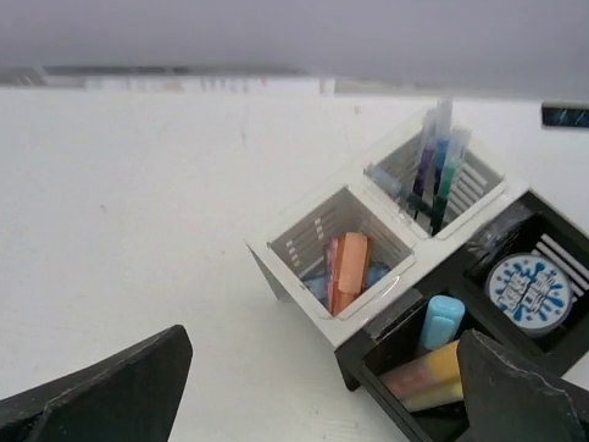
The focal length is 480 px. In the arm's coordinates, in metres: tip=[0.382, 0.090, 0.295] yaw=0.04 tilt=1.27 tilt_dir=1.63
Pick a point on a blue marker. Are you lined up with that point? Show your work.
Blue marker: at (444, 310)
Going straight down, the gripper lands at: (363, 429)
Gap right in the image: about 0.060 m
Gap up in the image: about 0.062 m
Image right, in the arm's axes = (cos(yaw), sin(yaw)) = (cos(0.04), sin(0.04)) = (0.999, 0.040)
Image up, in the arm's axes = (-sin(yaw), cos(yaw)) = (-0.040, 0.999)
Move = gap right * image right + gap up * image up = 0.060 * (0.999, 0.040) + 0.062 * (-0.040, 0.999) = (0.057, 0.064) m
New position = tip + move = (0.382, 0.090) + (0.057, 0.064) = (0.439, 0.154) m
Length of the move = sqrt(0.057^2 + 0.064^2) = 0.086 m
Lined up (within 0.02 m)? 0.086 >= 0.02, so no
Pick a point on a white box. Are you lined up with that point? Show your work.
White box: at (349, 204)
Going straight down, the gripper lands at: (363, 429)
Gap right in the image: about -0.005 m
Gap up in the image: about 0.161 m
Image right, in the arm's axes = (cos(yaw), sin(yaw)) = (cos(0.04), sin(0.04)) = (0.999, 0.040)
Image up, in the arm's axes = (-sin(yaw), cos(yaw)) = (-0.040, 0.999)
Move = gap right * image right + gap up * image up = -0.005 * (0.999, 0.040) + 0.161 * (-0.040, 0.999) = (-0.011, 0.161) m
New position = tip + move = (0.382, 0.090) + (-0.011, 0.161) = (0.371, 0.251) m
Length of the move = sqrt((-0.011)^2 + 0.161^2) = 0.161 m
Lined up (within 0.02 m)? 0.161 >= 0.02, so no
